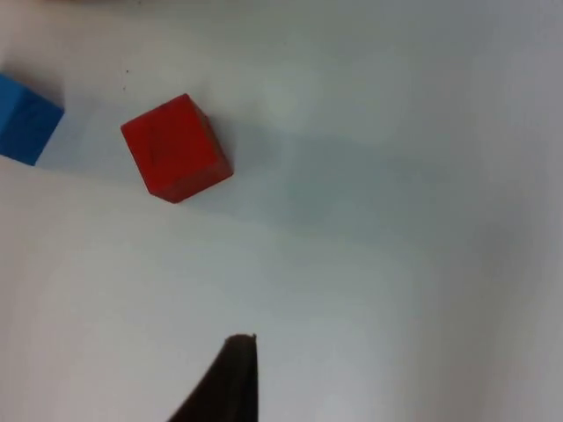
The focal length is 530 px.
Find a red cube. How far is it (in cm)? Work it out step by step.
Pixel: (174, 147)
Endpoints: (155, 108), (197, 192)
Apparent span = √((197 - 155)² + (192 - 108)²) = 94 px
True span ≈ 6.4 cm
Depth = focal length · true span / apparent span = 530 · 6.4 / 94 = 36.1 cm
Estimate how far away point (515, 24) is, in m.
0.370
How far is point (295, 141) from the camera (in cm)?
38.0
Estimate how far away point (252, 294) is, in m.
0.371
